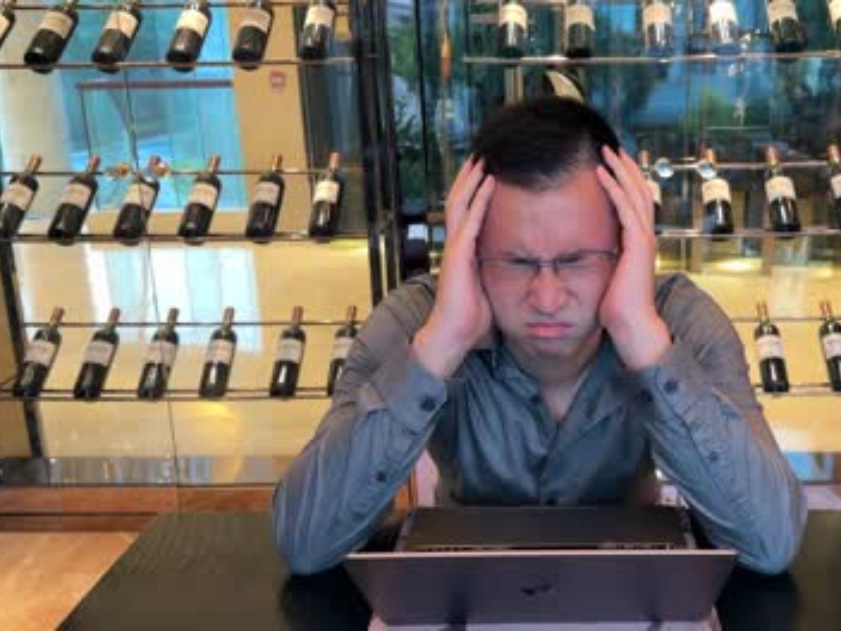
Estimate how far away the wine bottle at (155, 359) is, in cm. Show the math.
Edges: (175, 307), (148, 400)
Actual size ≈ 27.6 cm
Apparent size = √((175 - 148)² + (400 - 307)²) = 97 px
Focal length ≈ 980 px
Distance from the camera = focal length × actual size / apparent size = 980 × 27.6 / 97 = 278.8 cm
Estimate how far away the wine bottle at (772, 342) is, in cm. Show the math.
Edges: (761, 301), (777, 394)
Actual size ≈ 26.1 cm
Apparent size = √((777 - 761)² + (394 - 301)²) = 94 px
Distance from the camera = focal length × actual size / apparent size = 980 × 26.1 / 94 = 272.1 cm
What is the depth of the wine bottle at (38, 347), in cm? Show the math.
Edges: (59, 307), (21, 398)
Actual size ≈ 27.8 cm
Apparent size = √((59 - 21)² + (398 - 307)²) = 99 px
Distance from the camera = focal length × actual size / apparent size = 980 × 27.8 / 99 = 275.2 cm
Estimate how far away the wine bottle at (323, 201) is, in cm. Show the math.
Edges: (334, 152), (320, 240)
Actual size ≈ 24.0 cm
Apparent size = √((334 - 320)² + (240 - 152)²) = 89 px
Distance from the camera = focal length × actual size / apparent size = 980 × 24.0 / 89 = 264.3 cm
